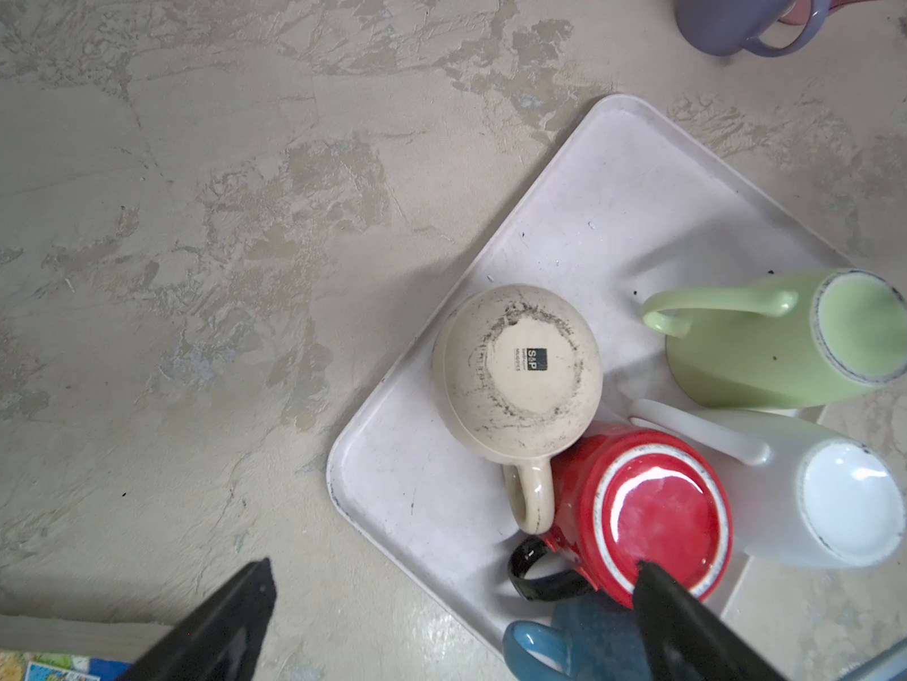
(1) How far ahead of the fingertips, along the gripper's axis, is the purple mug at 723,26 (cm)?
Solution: 33.4 centimetres
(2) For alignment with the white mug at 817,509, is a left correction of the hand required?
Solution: No
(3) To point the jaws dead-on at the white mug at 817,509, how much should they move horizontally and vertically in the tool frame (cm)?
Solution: 17.1 centimetres right, then 6.1 centimetres down
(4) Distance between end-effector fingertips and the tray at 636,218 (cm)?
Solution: 29.7 centimetres
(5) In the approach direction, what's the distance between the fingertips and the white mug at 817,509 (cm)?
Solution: 5.9 centimetres
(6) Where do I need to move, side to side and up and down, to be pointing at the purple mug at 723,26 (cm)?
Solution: 23.6 centimetres right, then 15.7 centimetres up
